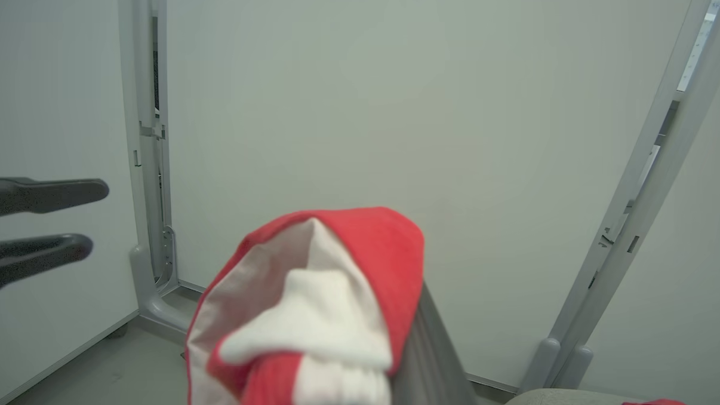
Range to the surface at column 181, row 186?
29.1 inches from the camera.
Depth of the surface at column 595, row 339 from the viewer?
It's 22.9 inches away.
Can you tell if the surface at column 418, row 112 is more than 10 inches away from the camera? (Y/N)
Y
